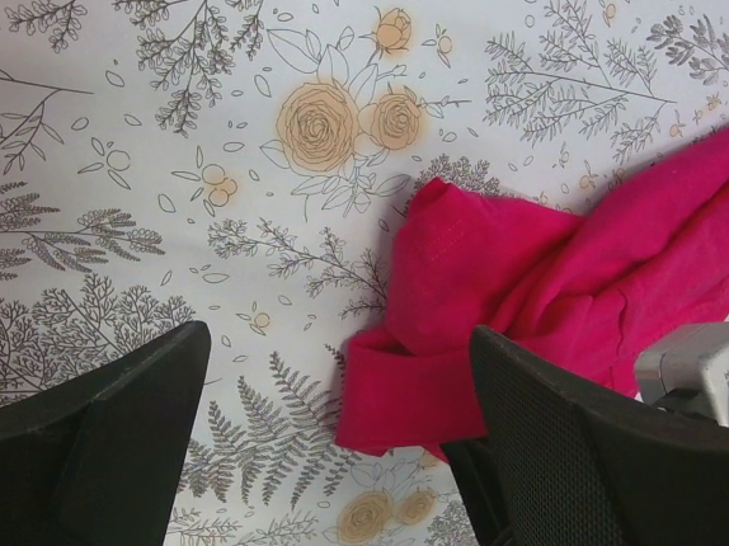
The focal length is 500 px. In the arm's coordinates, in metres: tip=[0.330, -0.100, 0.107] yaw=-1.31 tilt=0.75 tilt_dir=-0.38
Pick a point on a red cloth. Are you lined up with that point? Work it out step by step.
Red cloth: pixel (584, 290)
Spot straight below the gripper: (240, 261)
Gap right in the image ≈ 0.210 m
Gap up in the image ≈ -0.040 m
Image right, in the arm's axes = (cos(yaw), sin(yaw)) = (cos(-1.31), sin(-1.31)) = (0.258, -0.966)
Image up, in the arm's axes = (-sin(yaw), cos(yaw)) = (0.966, 0.258)
Move = gap right × image right + gap up × image up = 0.210 × (0.258, -0.966) + (-0.040) × (0.966, 0.258) = (0.016, -0.213) m
New position = tip + move = (0.330, -0.100) + (0.016, -0.213) = (0.346, -0.313) m
Length of the move = √(0.016² + (-0.213)²) = 0.214 m
Lined up (within 0.02 m)? 0.214 ≥ 0.02, so no
